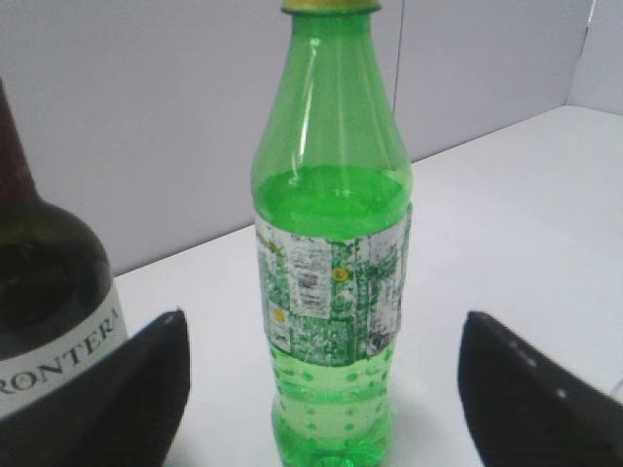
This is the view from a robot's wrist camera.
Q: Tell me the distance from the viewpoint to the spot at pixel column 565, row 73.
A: Approximately 76.9 centimeters.
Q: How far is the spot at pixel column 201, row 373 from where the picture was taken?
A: Depth: 29.1 centimeters.
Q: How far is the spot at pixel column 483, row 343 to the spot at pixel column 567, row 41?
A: ~77.1 centimeters
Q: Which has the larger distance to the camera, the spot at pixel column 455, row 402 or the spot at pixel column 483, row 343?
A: The spot at pixel column 455, row 402 is the more distant one.
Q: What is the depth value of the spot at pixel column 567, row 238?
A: Around 44.8 centimeters.
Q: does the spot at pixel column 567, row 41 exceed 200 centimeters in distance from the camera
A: No.
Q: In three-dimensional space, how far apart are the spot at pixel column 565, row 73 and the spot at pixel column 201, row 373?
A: About 74.5 centimeters.
